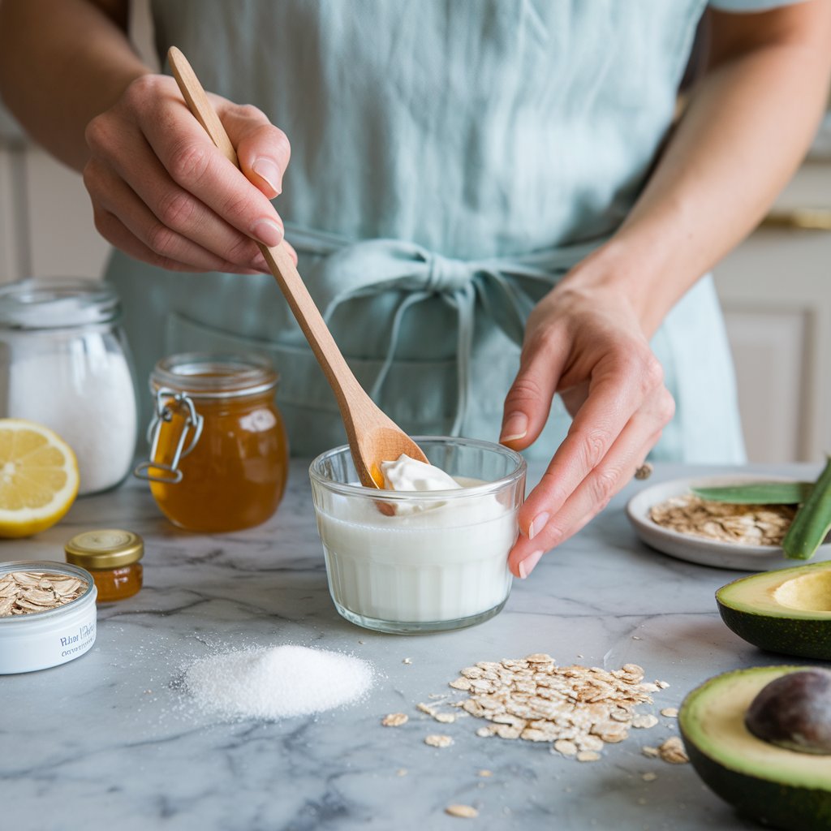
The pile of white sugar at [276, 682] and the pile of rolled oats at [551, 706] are 4 inches apart.
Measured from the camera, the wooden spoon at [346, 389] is 29 inches away.
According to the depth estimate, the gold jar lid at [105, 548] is 29 inches from the camera.
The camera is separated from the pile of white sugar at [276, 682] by 26 inches.
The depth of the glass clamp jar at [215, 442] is 32 inches.
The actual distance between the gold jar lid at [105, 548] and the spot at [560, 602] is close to 8 inches.
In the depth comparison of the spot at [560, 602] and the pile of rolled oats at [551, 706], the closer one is the pile of rolled oats at [551, 706].
